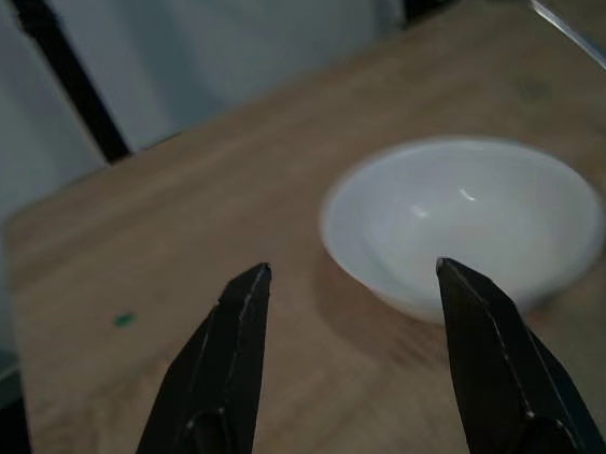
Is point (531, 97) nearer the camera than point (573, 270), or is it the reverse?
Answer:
Point (573, 270)
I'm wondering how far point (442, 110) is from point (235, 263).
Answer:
254mm
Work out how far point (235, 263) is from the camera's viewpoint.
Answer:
314mm
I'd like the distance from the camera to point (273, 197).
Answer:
371mm
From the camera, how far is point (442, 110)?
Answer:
420mm
